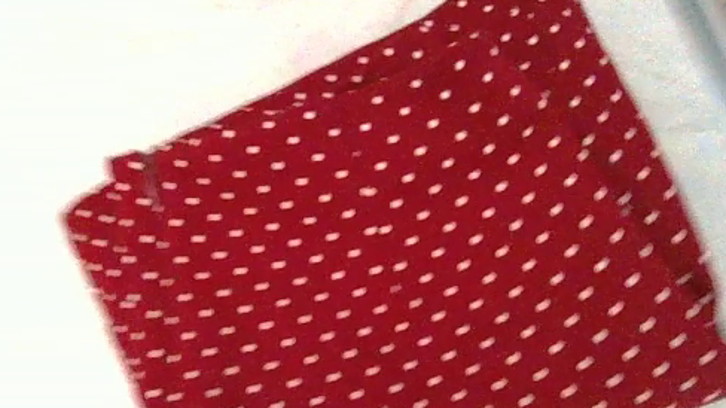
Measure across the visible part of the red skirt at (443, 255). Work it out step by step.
True size ≈ 23.7 cm
Opposite edges: (135, 387), (662, 162)
Size in the image = sqrt((662 - 135)^2 + (387 - 162)^2) = 573 px
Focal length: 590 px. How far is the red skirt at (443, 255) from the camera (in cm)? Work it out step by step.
Distance = focal length * true size / size in the image = 590 * 23.7 / 573 = 24.4 cm
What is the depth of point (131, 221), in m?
0.264
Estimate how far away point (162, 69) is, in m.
0.332
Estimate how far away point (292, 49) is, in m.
0.323
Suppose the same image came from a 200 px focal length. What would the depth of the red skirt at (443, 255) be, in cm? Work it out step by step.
Distance = focal length * true size / size in the image = 200 * 23.7 / 573 = 8.3 cm
